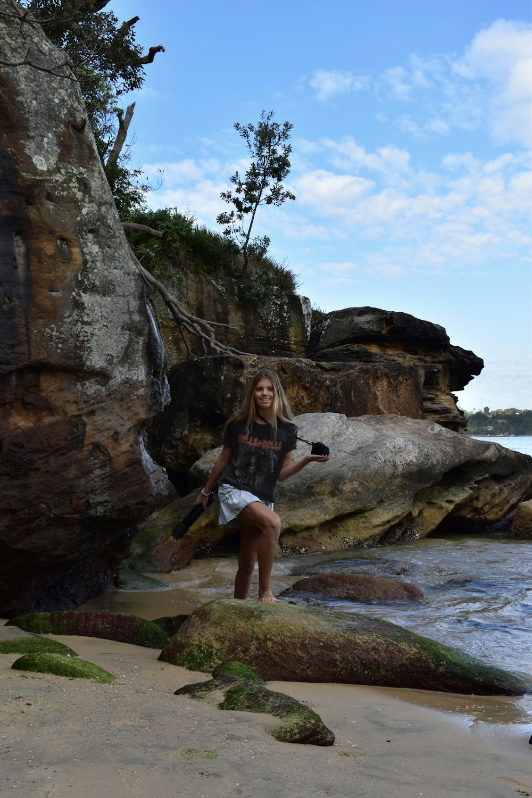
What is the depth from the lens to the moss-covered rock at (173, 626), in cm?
470.3
